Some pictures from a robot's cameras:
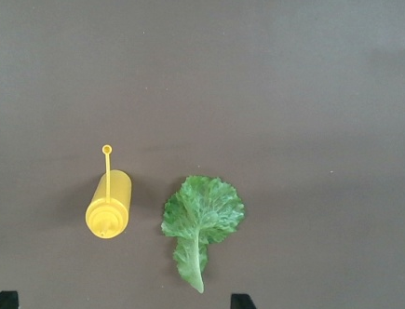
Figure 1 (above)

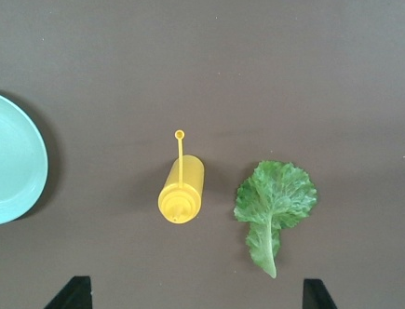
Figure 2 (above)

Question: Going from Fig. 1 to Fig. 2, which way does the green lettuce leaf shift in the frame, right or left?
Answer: right

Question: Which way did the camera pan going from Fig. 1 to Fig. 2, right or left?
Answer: left

